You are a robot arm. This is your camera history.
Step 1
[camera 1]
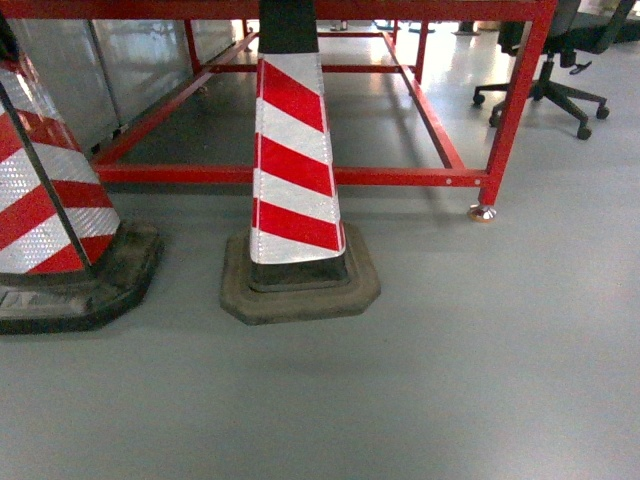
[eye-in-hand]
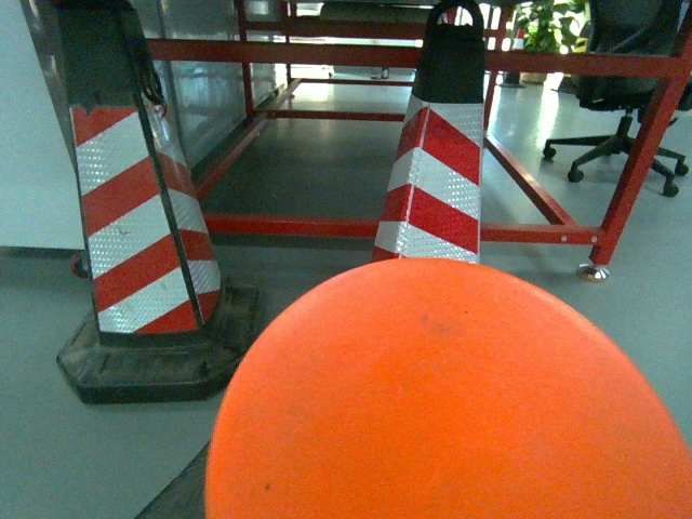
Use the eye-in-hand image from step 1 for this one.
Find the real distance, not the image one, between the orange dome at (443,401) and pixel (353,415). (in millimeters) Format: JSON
{"estimate_mm": 15}
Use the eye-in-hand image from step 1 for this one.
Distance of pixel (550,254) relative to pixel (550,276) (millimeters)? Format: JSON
{"estimate_mm": 142}
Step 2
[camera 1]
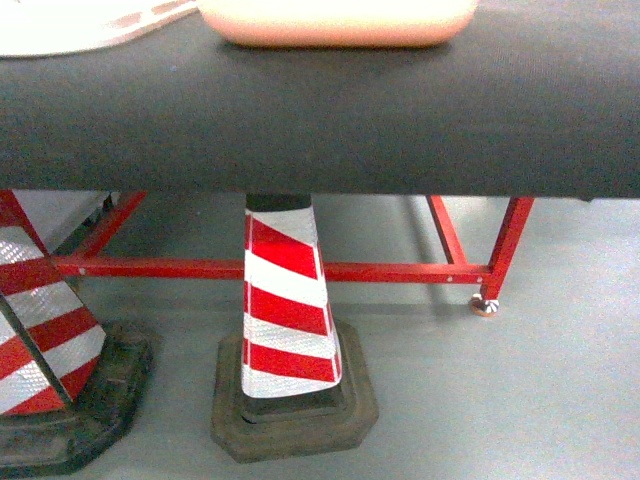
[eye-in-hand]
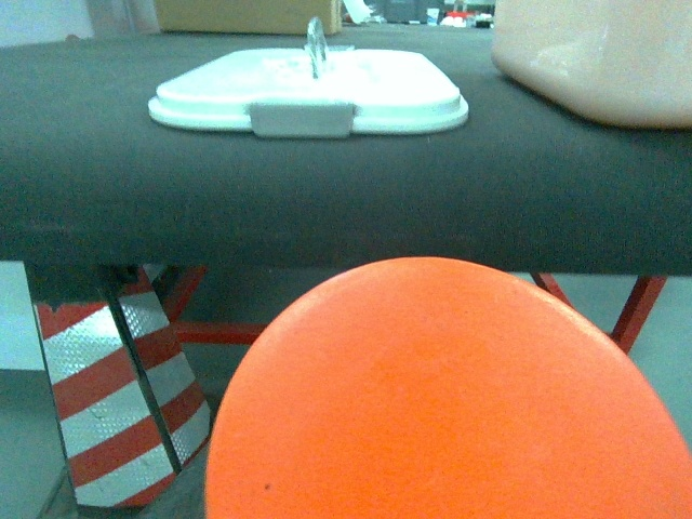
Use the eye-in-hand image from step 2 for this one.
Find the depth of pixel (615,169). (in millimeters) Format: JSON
{"estimate_mm": 265}
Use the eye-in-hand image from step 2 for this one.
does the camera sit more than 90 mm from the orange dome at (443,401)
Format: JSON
{"estimate": false}
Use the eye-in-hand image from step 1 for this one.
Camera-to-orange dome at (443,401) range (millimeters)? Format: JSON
{"estimate_mm": 73}
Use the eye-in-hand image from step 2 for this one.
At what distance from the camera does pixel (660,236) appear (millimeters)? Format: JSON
{"estimate_mm": 254}
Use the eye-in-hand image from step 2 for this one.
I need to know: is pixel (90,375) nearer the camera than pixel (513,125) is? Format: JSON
{"estimate": false}
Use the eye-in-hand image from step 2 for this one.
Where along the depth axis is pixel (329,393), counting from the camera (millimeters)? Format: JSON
{"estimate_mm": 66}
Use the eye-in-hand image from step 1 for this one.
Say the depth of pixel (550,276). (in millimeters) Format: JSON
{"estimate_mm": 1218}
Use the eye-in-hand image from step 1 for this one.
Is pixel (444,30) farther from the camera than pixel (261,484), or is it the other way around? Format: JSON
{"estimate": "pixel (444,30)"}
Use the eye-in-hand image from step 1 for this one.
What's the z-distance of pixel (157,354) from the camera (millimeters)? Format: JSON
{"estimate_mm": 813}
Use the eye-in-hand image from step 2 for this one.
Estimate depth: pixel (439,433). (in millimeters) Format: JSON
{"estimate_mm": 62}
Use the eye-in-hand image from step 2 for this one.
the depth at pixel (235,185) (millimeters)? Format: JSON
{"estimate_mm": 257}
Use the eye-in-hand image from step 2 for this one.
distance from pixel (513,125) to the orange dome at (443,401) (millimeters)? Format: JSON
{"estimate_mm": 294}
